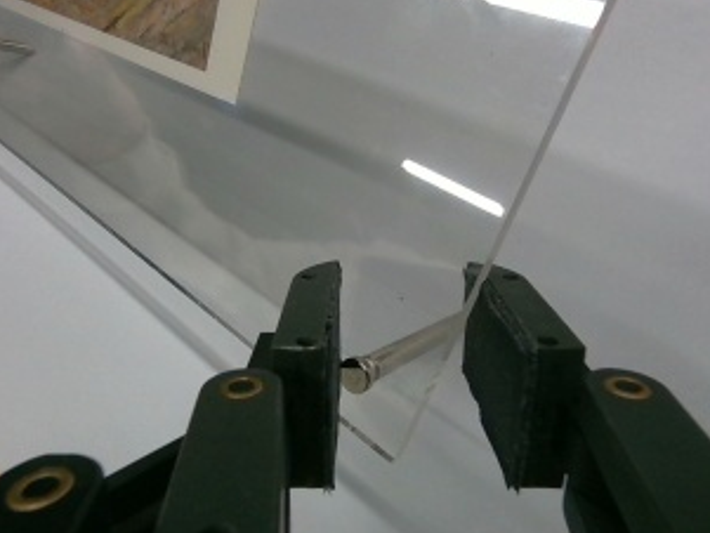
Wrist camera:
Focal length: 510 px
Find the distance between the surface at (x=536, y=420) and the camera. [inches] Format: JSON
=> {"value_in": 2.9}
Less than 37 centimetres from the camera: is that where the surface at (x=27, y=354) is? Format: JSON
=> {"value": true}
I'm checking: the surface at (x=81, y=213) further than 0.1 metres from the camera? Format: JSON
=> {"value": true}
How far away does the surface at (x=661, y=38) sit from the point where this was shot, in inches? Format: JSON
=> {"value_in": 8.7}
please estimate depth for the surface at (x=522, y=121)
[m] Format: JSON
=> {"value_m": 0.205}
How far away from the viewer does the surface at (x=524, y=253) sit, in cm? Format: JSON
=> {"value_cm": 17.0}
